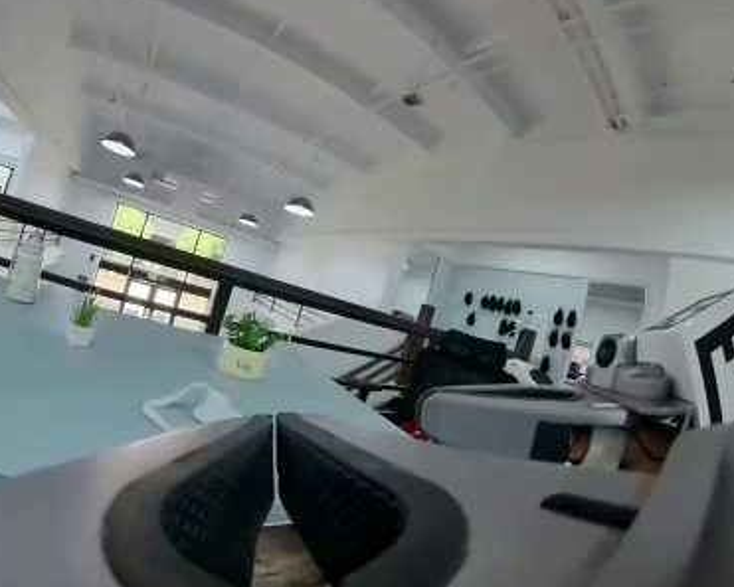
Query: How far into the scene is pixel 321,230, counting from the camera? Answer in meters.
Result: Around 6.000 meters.
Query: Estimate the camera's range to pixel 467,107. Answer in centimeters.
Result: Around 351.7 centimeters.
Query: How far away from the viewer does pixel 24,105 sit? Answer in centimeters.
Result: Around 180.9 centimeters.
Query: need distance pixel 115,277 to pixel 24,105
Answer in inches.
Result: Around 153.8 inches.
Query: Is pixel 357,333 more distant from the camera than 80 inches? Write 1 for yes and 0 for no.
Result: 1
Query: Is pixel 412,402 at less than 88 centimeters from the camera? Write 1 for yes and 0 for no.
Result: 0
